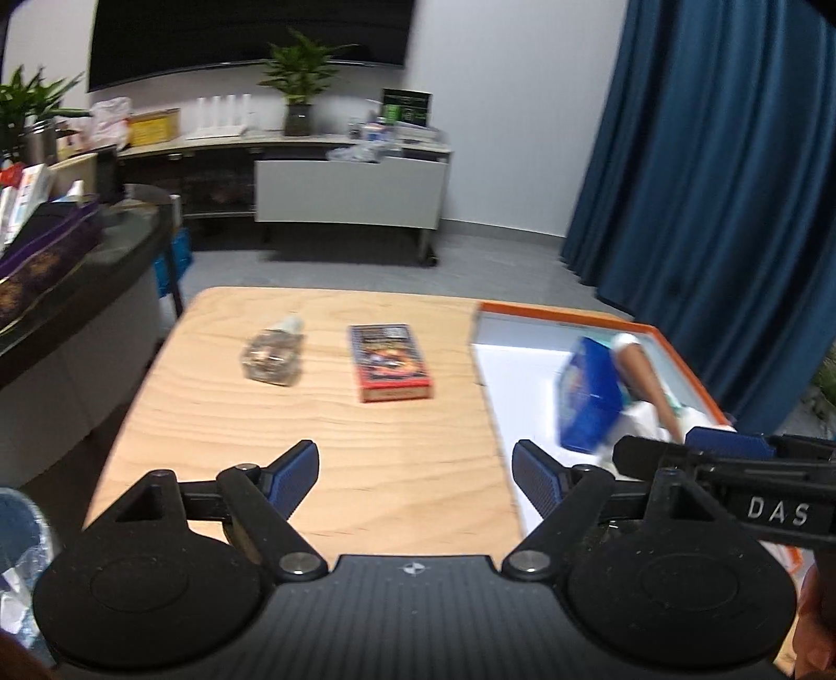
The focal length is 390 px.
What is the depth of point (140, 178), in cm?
105.5
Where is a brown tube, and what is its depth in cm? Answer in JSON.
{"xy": [646, 374], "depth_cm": 31.1}
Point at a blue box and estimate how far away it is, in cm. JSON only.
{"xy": [591, 398], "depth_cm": 28.1}
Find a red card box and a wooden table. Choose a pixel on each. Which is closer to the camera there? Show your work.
Red card box: at (390, 362), depth ≈ 34.2 cm
Wooden table: at (293, 419), depth ≈ 30.0 cm
Compare the depths: 30.0 < 34.2
Answer: wooden table
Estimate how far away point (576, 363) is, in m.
0.336
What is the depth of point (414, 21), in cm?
114.4
